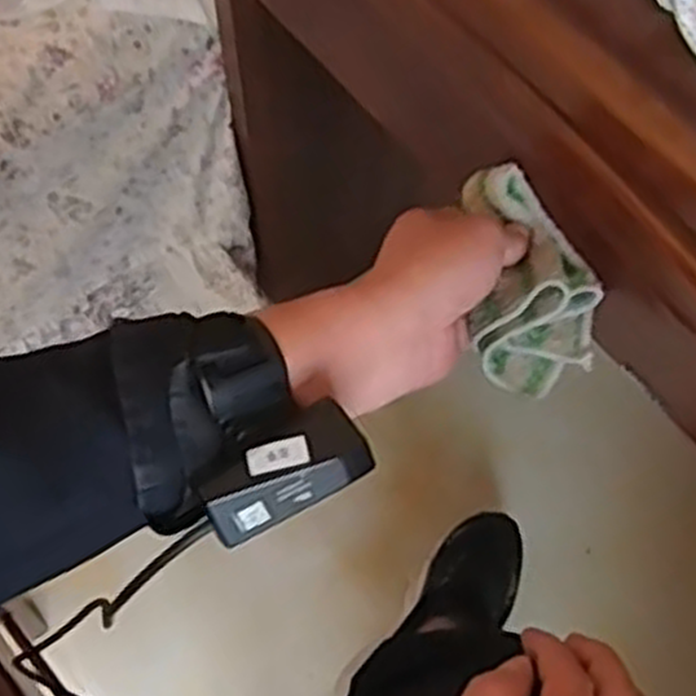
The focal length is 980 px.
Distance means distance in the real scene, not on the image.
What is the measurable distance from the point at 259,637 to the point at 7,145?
590 mm

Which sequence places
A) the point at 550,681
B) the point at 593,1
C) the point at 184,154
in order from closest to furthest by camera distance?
the point at 550,681 < the point at 593,1 < the point at 184,154

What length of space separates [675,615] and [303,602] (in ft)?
1.337

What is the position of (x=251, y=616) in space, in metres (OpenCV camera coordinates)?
(-0.107, 0.297, 1.080)

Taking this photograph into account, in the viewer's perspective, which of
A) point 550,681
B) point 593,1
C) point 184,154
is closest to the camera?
point 550,681

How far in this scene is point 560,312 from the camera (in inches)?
19.95

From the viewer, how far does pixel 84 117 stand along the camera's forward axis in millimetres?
792

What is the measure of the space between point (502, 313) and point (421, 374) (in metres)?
0.077

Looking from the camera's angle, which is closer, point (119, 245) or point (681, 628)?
point (119, 245)

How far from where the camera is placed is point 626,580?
109.4 centimetres

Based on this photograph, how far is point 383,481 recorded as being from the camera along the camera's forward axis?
3.663ft

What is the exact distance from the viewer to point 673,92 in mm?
458

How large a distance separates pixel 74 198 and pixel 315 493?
0.543m

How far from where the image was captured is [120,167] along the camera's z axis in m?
0.848

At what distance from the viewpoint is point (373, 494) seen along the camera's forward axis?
1103mm

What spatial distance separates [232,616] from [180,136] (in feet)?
1.745

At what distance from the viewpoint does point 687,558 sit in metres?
1.091

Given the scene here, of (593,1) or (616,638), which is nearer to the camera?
(593,1)

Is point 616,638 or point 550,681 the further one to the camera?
point 616,638

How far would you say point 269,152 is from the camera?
2.926ft

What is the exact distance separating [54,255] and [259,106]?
0.745 feet

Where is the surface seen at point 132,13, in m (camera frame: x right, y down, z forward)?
(-0.174, -0.269, 0.782)

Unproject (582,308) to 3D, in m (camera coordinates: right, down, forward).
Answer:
(0.122, -0.021, 0.514)
